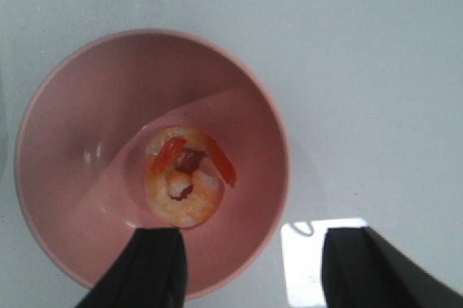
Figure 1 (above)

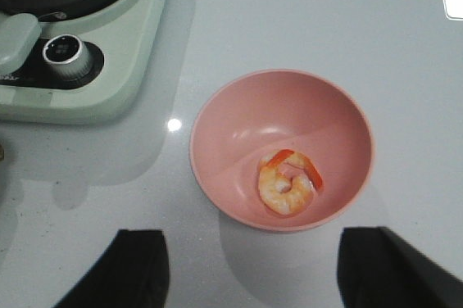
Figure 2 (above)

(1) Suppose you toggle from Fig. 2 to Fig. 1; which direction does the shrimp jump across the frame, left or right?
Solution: left
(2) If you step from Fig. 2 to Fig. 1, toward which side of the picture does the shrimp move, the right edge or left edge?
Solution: left edge
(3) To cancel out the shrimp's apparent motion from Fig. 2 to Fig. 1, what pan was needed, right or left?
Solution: left
